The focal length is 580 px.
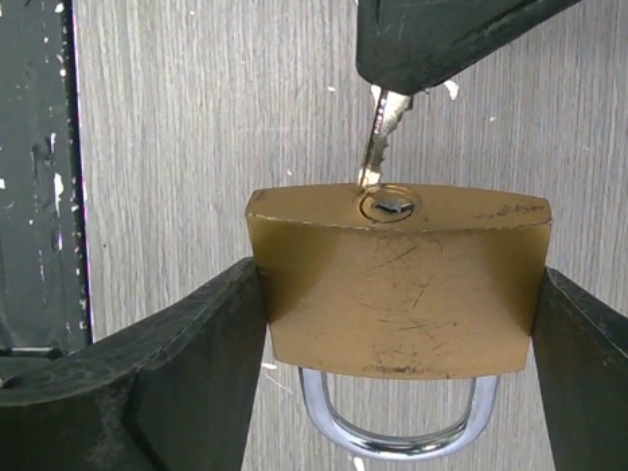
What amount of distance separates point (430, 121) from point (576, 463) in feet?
0.73

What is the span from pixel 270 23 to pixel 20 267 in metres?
0.19

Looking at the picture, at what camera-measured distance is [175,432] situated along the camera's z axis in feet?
0.31

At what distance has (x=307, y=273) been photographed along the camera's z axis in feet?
0.44

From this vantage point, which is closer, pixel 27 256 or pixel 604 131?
pixel 604 131

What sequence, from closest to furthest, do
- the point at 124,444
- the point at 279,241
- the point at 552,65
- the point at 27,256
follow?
the point at 124,444 < the point at 279,241 < the point at 552,65 < the point at 27,256

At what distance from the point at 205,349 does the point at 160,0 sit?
244mm

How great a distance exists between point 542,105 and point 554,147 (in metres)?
0.02

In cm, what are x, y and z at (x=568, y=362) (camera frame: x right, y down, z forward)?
(5.0, 2.5, 11.0)

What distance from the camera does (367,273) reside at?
0.13 m

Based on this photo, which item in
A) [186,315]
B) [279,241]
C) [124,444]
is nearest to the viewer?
[124,444]

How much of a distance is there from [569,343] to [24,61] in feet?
0.99

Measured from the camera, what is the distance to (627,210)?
12.04 inches

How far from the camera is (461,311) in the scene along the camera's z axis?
0.434 ft

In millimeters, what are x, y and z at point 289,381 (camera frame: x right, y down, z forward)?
(-12, 84, 345)

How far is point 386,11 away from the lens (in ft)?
0.33

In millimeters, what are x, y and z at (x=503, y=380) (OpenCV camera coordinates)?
(113, 86, 335)

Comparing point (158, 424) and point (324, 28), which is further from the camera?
point (324, 28)

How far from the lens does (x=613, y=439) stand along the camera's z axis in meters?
0.09

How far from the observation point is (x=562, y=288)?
0.12 metres

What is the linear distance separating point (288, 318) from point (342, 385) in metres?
0.21

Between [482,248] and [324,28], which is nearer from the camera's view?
[482,248]

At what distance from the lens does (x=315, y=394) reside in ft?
0.56
